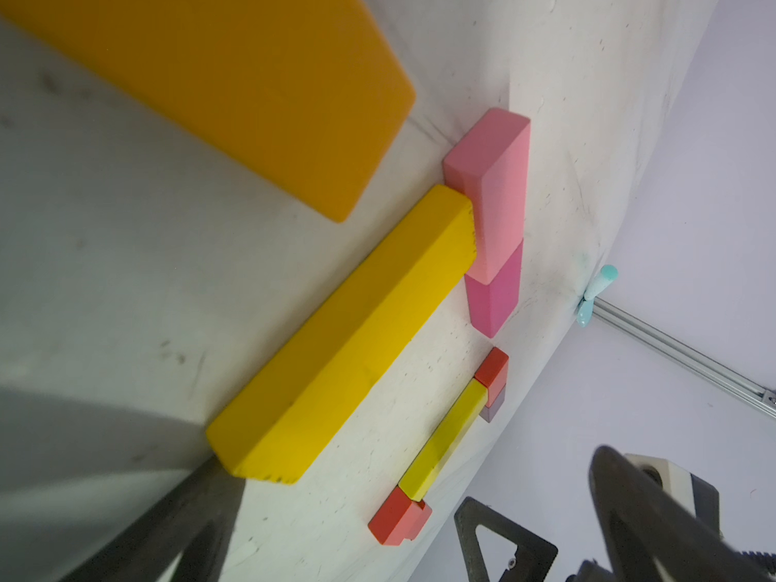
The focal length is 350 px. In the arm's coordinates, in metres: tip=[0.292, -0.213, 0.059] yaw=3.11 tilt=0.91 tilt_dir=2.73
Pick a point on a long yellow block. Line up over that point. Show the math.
Long yellow block: at (282, 418)
Where the gripper would land: (357, 405)
Error right in the image ~ -0.019 m
Error up in the image ~ 0.020 m, after correcting for the viewing angle (in raw pixels, the point is below the landing spot)
Image right, in the arm's axes = (cos(yaw), sin(yaw)) = (cos(3.11), sin(3.11)) = (-1.000, 0.032)
Image up, in the arm's axes = (-sin(yaw), cos(yaw)) = (-0.032, -1.000)
Move = error right * image right + error up * image up = -0.019 * (-1.000, 0.032) + 0.020 * (-0.032, -1.000) = (0.018, -0.021) m
New position = tip + move = (0.292, -0.213) + (0.018, -0.021) = (0.310, -0.234) m
Distance to move = sqrt(0.018**2 + (-0.021)**2) = 0.028 m
Lined up before the move (within 0.02 m)? 0.028 >= 0.02, so no
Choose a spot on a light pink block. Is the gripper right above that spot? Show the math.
Light pink block: at (485, 167)
Where the gripper would land: (357, 405)
Error right in the image ~ 0.059 m
Error up in the image ~ 0.051 m
Image right, in the arm's axes = (cos(yaw), sin(yaw)) = (cos(3.11), sin(3.11)) = (-1.000, 0.032)
Image up, in the arm's axes = (-sin(yaw), cos(yaw)) = (-0.032, -1.000)
Move = error right * image right + error up * image up = 0.059 * (-1.000, 0.032) + 0.051 * (-0.032, -1.000) = (-0.061, -0.049) m
New position = tip + move = (0.292, -0.213) + (-0.061, -0.049) = (0.231, -0.262) m
Distance to move = sqrt((-0.061)**2 + (-0.049)**2) = 0.078 m
Lined up (within 0.02 m)? 0.078 >= 0.02, so no
